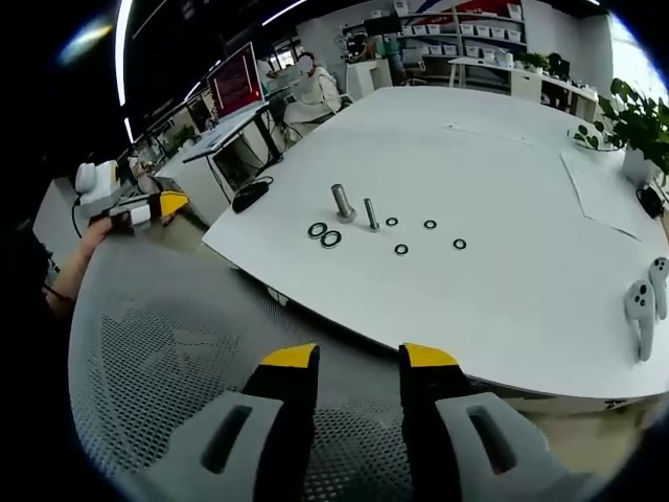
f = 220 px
Prompt: Quick one: depth of point (x=451, y=80)?
Response: 209.7 centimeters.

Prompt: Quick one: depth of point (x=375, y=299)?
Response: 27.6 centimeters.

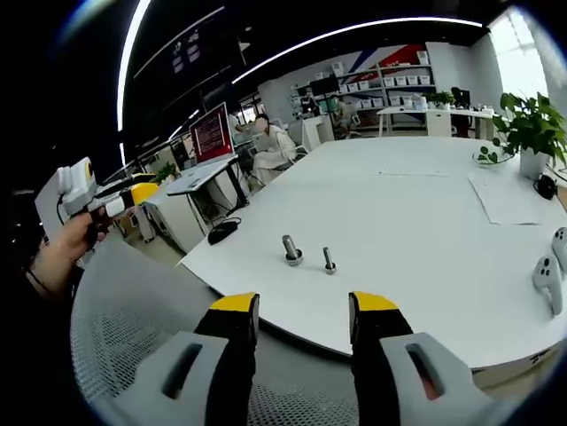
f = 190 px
Prompt: Quick one: depth of point (x=370, y=77)?
Response: 396.1 centimeters.

Prompt: Quick one: depth of point (x=398, y=90)?
Response: 365.4 centimeters.

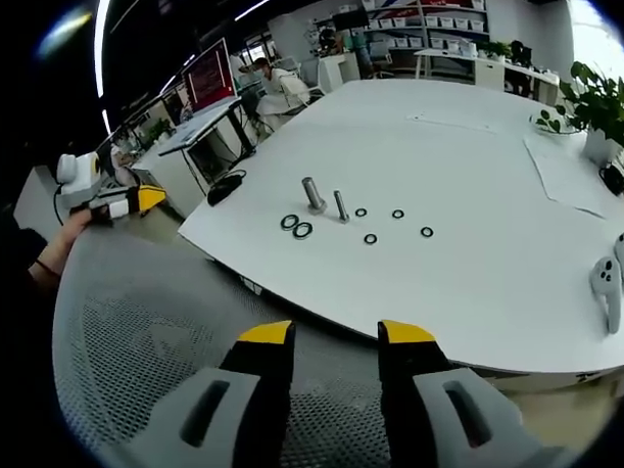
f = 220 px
Prompt: Quick one: depth of point (x=432, y=158)?
Response: 38.3 centimeters.

Prompt: Quick one: depth of point (x=393, y=53)?
Response: 343.0 centimeters.

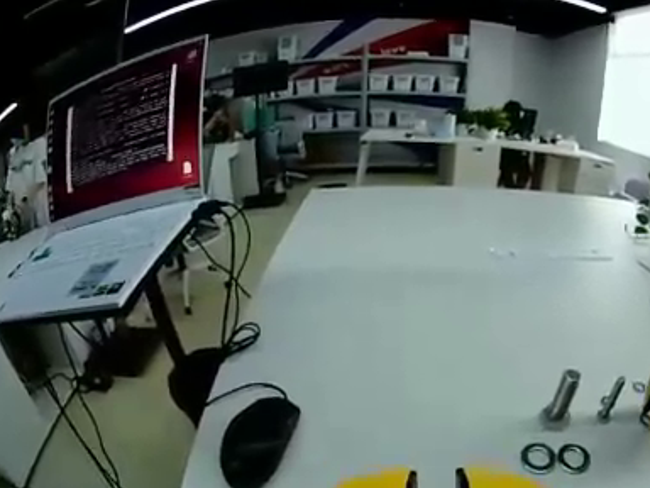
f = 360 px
Prompt: Quick one: depth of point (x=347, y=88)?
Response: 529.8 centimeters.

Prompt: Quick one: depth of point (x=496, y=297)?
Response: 51.7 centimeters.

